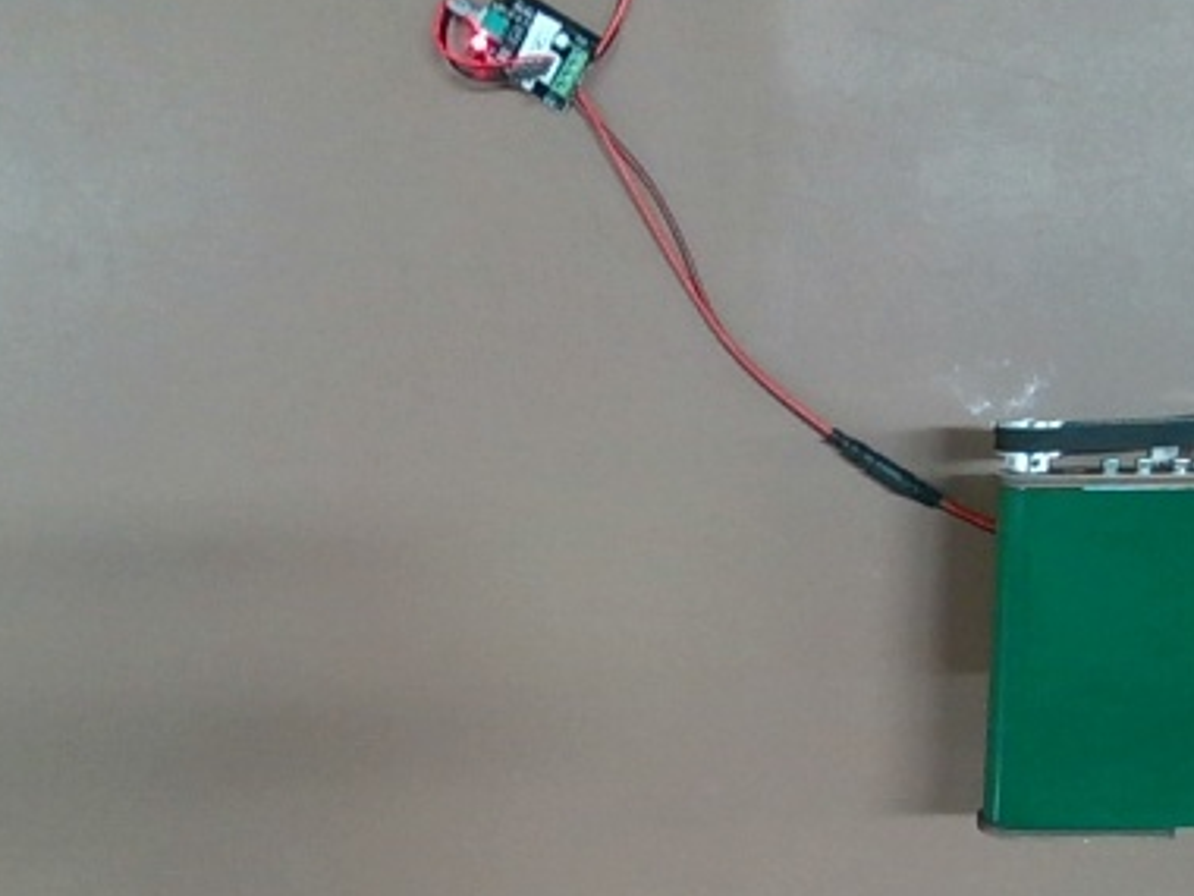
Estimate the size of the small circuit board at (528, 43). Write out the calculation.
Physical span ≈ 5.1 cm
Edge pixels: (480, 15), (583, 76)
Span in the image = sqrt((583 - 480)^2 + (76 - 15)^2) = 120 px
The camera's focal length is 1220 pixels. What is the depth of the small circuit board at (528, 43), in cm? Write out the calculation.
Distance = focal length * physical span / span in the image = 1220 * 5.1 / 120 = 51.9 cm
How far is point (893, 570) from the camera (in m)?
0.57
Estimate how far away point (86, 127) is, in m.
0.55
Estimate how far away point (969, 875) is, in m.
0.60
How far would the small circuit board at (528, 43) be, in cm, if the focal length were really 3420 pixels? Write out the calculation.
Distance = focal length * physical span / span in the image = 3420 * 5.1 / 120 = 145.3 cm
